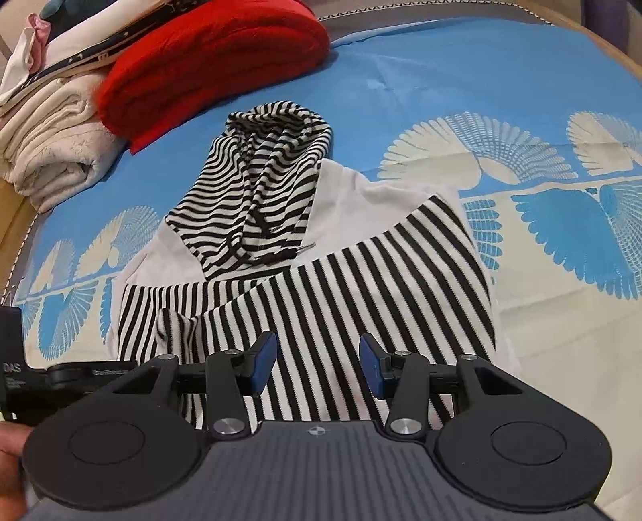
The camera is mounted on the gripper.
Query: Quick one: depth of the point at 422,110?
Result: 38.3 cm
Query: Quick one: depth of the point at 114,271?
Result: 41.6 cm
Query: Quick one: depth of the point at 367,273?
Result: 27.4 cm
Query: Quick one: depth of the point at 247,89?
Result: 57.6 cm
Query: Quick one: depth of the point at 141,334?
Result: 31.4 cm
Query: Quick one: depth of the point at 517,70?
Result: 37.9 cm
